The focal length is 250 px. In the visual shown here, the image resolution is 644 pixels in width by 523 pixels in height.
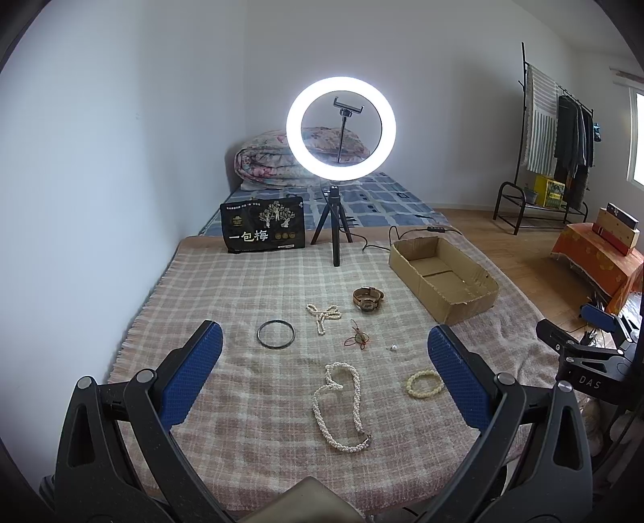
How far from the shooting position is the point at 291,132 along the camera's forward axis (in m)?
0.518

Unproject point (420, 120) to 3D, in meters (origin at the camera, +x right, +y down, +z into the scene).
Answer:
(0.772, -1.049, 1.642)

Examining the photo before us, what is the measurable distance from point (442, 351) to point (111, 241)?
1.889ft

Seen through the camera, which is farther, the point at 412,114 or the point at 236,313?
the point at 412,114

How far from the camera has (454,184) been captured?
193.3cm

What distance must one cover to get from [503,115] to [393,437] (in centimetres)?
256.4

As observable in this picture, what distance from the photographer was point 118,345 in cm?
36.8

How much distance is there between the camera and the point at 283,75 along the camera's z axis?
141.3 centimetres

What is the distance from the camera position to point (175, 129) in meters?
0.623

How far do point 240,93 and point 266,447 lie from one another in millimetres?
1800

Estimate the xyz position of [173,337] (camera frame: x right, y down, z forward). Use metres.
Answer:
(-0.296, 0.165, 0.409)

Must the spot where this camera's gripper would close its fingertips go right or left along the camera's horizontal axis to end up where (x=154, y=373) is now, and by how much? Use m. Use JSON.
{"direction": "left", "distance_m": 0.059}

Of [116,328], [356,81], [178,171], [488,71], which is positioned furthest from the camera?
[488,71]

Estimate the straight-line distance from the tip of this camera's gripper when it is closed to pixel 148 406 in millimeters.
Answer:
96

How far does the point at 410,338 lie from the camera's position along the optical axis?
0.425 metres

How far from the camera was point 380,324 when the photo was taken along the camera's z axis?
1.520 ft

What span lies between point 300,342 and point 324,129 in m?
1.208

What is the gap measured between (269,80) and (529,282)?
84.18 inches

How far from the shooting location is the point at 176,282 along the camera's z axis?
1.849 ft

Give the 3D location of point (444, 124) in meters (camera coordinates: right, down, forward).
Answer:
(0.997, -1.062, 1.655)

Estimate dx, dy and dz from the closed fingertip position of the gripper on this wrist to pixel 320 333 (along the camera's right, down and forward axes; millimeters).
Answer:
(-3, 112, 313)

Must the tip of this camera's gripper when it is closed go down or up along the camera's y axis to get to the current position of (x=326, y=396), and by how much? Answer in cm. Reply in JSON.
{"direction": "down", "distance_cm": 18.0}

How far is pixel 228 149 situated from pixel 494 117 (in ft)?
7.225

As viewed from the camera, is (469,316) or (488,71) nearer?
(469,316)

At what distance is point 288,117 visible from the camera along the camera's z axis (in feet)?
1.629

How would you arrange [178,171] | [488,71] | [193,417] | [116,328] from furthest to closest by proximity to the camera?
[488,71] → [178,171] → [116,328] → [193,417]

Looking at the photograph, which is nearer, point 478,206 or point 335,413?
point 335,413
